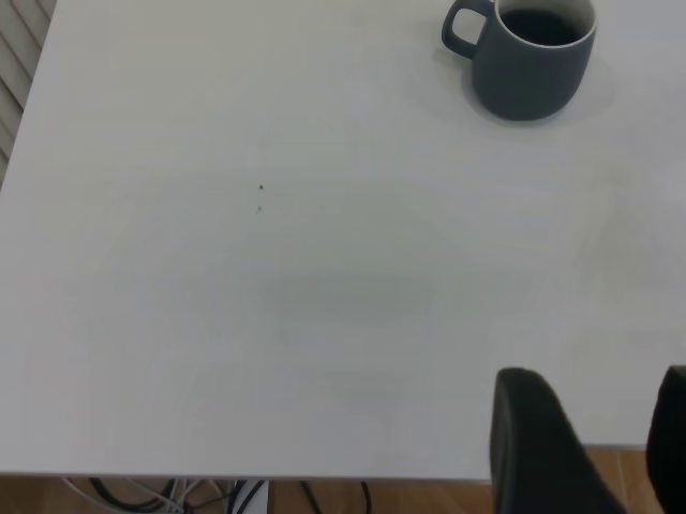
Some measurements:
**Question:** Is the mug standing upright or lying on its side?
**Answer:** The mug is standing upright.

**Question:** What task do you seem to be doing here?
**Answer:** Possibly reaching for a mug

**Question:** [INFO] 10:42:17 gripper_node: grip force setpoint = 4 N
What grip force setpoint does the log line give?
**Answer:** The log line gives a grip force setpoint of 4 N.

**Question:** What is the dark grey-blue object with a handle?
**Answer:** A mug

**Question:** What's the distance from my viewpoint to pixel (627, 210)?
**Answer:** ~538 mm

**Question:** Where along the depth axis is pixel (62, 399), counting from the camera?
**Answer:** ~471 mm

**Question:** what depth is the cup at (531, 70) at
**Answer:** ~530 mm

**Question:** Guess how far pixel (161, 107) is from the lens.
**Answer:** ~591 mm

